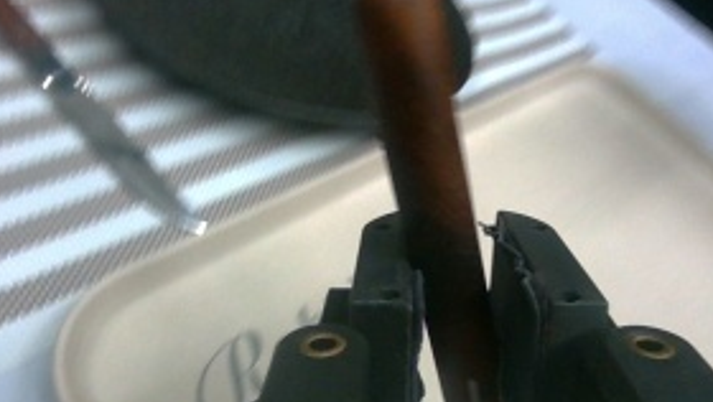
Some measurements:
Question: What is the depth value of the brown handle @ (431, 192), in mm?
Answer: 84

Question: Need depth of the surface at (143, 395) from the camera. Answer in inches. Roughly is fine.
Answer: 7

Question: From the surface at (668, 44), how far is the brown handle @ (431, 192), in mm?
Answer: 495

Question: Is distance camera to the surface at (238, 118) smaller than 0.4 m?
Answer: Yes.

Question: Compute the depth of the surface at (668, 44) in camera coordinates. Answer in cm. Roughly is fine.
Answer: 48

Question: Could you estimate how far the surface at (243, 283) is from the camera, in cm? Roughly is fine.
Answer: 20

